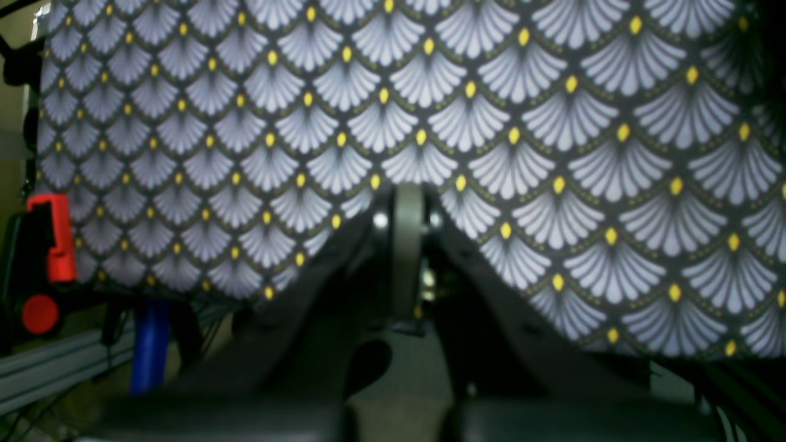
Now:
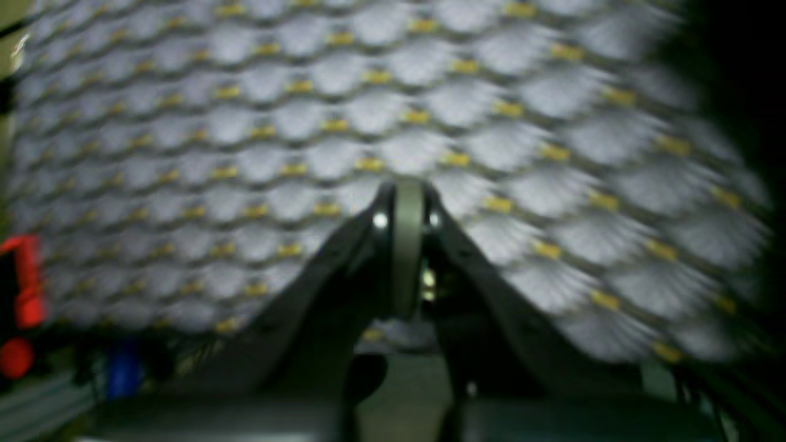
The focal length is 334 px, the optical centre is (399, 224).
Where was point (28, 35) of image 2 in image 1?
out of view
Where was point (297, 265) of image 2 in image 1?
hidden
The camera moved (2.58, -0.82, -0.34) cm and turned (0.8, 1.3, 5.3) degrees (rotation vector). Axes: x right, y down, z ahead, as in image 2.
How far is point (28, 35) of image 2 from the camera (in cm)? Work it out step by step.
In image 1: out of view, so can't triangulate
Depth by eye: about 19.9 cm
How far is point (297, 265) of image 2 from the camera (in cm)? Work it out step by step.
In image 1: hidden, so can't triangulate
Depth by eye: about 15.9 cm
